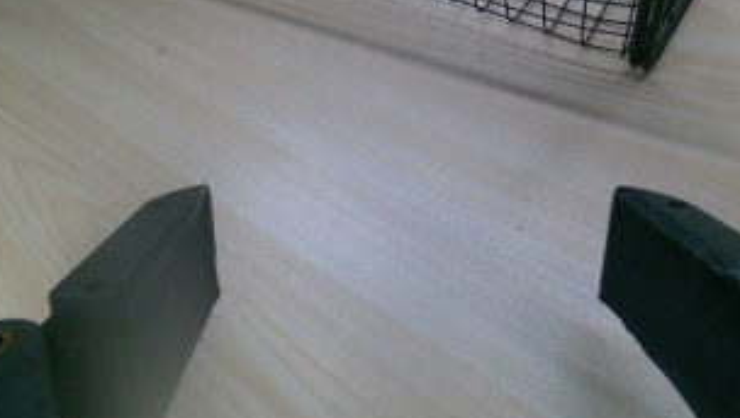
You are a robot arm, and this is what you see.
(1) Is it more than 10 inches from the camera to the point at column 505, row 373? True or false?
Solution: false
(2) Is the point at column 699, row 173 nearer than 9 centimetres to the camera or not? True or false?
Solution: false
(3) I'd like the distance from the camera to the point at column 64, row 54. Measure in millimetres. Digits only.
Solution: 263
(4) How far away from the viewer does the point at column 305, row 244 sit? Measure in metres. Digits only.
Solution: 0.172
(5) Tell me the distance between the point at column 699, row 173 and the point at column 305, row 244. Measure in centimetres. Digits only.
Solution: 11.6
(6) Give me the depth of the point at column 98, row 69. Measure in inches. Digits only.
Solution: 9.8
